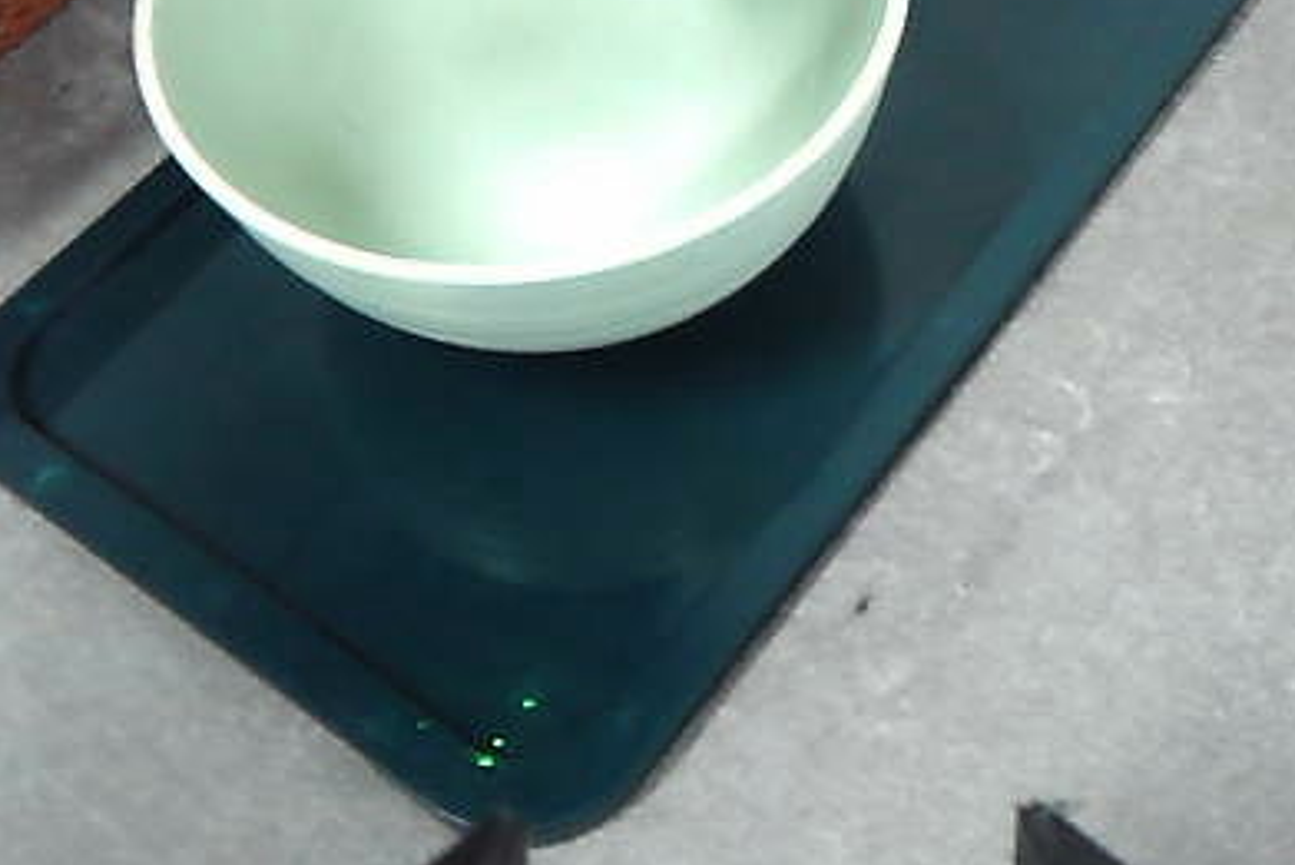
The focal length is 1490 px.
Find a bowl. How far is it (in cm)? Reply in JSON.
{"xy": [524, 34], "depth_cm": 31.2}
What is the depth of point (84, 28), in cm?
34.4
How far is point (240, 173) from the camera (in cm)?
26.0
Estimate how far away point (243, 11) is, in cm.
27.6
